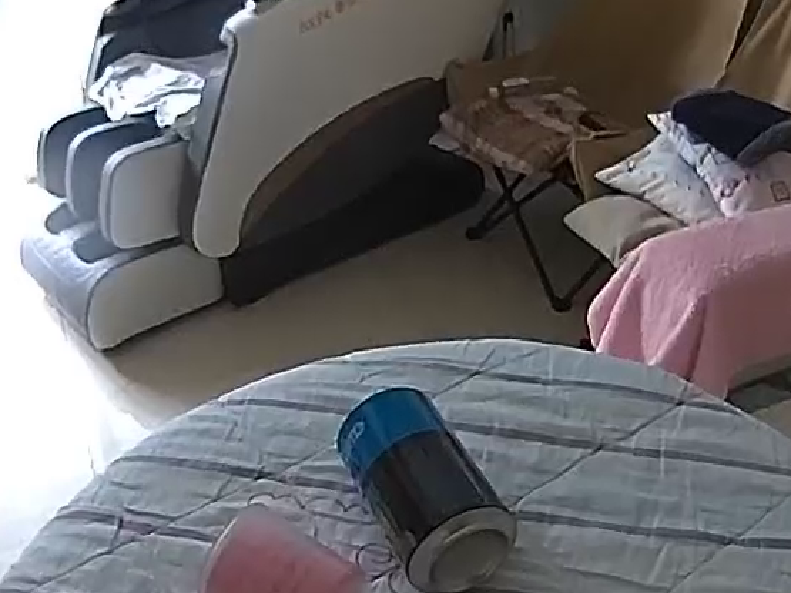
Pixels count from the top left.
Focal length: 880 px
<question>Find the true width of the blue-and-black can at (451, 529). Report lengths in meters.</question>
<answer>0.061</answer>
<question>I want to know how far the pink cup at (268, 575) is from the camera. Report lengths in meters.</question>
<answer>0.430</answer>
<question>For this image, determine the depth of the pink blanket at (727, 298). Report lengths in meters.</question>
<answer>1.032</answer>
<question>What's the physical length of the blue-and-black can at (451, 529)? Report lengths in meters.</question>
<answer>0.126</answer>
<question>How far is the blue-and-black can at (451, 529) from me, looking through this camera? Report lengths in meters.</question>
<answer>0.452</answer>
